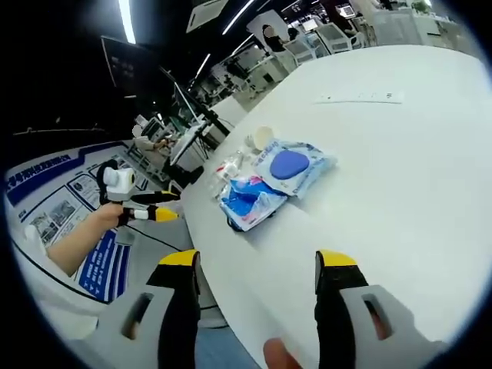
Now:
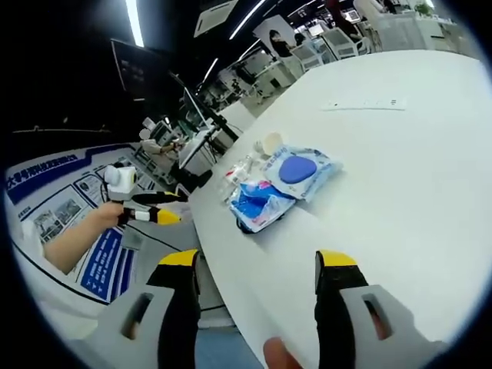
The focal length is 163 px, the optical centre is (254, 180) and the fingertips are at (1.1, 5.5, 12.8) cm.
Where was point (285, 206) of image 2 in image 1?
[276, 203]
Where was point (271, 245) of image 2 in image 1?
[263, 243]
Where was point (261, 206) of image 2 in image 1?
[251, 203]
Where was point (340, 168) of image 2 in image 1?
[333, 163]
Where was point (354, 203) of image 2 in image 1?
[349, 199]
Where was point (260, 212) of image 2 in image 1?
[250, 209]
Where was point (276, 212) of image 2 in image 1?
[267, 209]
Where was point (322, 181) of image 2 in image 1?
[314, 177]
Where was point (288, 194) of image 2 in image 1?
[279, 190]
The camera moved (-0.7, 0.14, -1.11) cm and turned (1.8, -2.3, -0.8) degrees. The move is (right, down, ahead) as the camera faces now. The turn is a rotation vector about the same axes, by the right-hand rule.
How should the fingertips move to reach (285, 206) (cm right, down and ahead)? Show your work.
Same point in image 1: (276, 203)
Lens distortion: small
With the camera's turn undone = (276, 203) rotated by (-1.8, 2.3, 0.8) degrees = (282, 209)
Disparity in x = 282 − 285 = -3 px, too small to triangulate
Depth by eye ≈ 28.7 cm
Right of the camera ≈ 5.7 cm
Down from the camera ≈ 4.8 cm
Offset = (right, down, depth) − fingertips = (5.7, 4.8, 28.7) − (1.1, 5.5, 12.8) = (4.6, -0.7, 15.9) cm
If I closed now, would that point be between the fingertips? no
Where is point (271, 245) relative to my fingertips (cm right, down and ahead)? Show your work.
Same point in image 1: (263, 243)
Lens distortion: small
With the camera's turn undone = (263, 243) rotated by (-1.8, 2.3, 0.8) degrees = (269, 249)
Disparity in y = 249 − 245 = 4 px, too small to triangulate
Depth by eye ≈ 28.3 cm
Right of the camera ≈ 3.3 cm
Down from the camera ≈ 12.2 cm
Offset = (right, down, depth) − fingertips = (3.3, 12.2, 28.3) − (1.1, 5.5, 12.8) = (2.2, 6.7, 15.5) cm
If I closed now, would that point be between the fingertips? no
